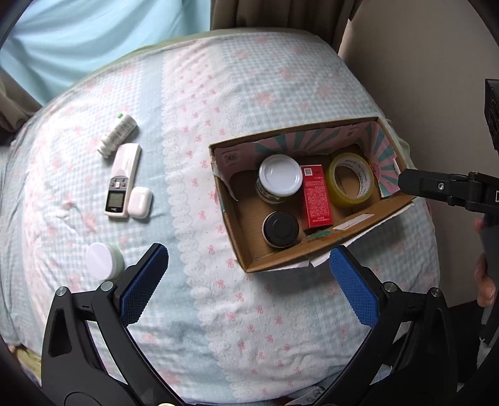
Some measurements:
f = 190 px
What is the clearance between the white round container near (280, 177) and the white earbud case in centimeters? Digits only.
19.0
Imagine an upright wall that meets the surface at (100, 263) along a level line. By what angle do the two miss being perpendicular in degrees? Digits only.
4
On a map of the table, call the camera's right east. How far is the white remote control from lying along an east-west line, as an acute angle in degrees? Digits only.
89
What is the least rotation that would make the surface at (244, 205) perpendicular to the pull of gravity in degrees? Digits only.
5
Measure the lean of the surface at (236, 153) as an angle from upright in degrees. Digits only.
9
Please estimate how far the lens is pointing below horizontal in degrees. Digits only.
76
